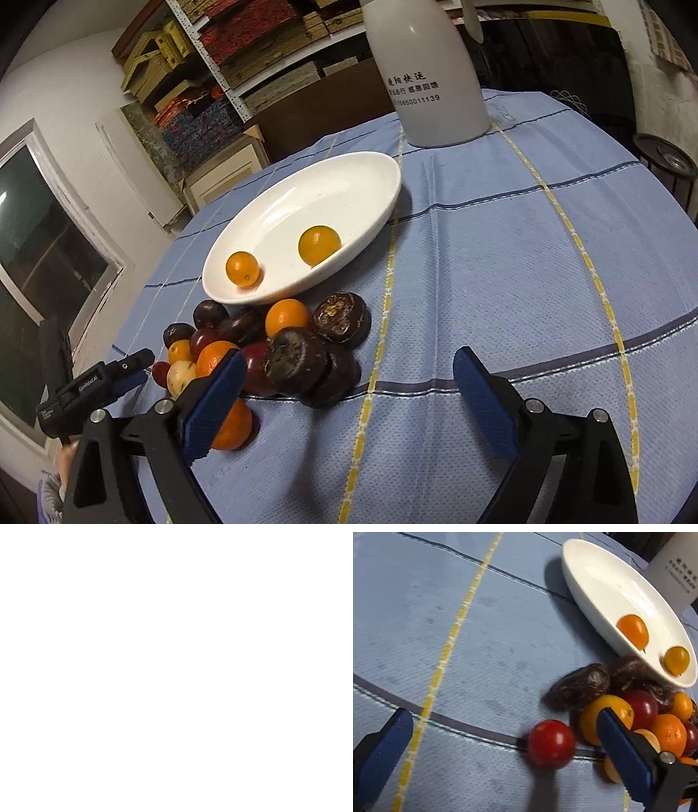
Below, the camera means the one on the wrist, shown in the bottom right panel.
**Question:** camera to the red tomato at (551, 748) distance pls
Round it. Say it as you would aloud.
**Answer:** Twelve centimetres.

**Question:** Of the spot at (656, 561) and the spot at (600, 805), which sits deeper in the scene?
**Answer:** The spot at (656, 561).

**Question:** How far away from the viewer does the spot at (355, 664) sit? Round it. Say it as you would aloud.
**Answer:** Eleven centimetres.

**Question:** In three-dimensional space, how far apart are the spot at (369, 634) and the red tomato at (551, 748)? Round it. Say it as you would aloud.
**Answer:** Thirteen centimetres.

**Question:** depth from camera for the spot at (501, 659)
Round it. Say it as you would aloud.
**Answer:** Sixteen centimetres.

**Question:** What depth does the camera see the spot at (358, 606) at? Round it. Say it as you would aloud.
**Answer:** Thirteen centimetres.

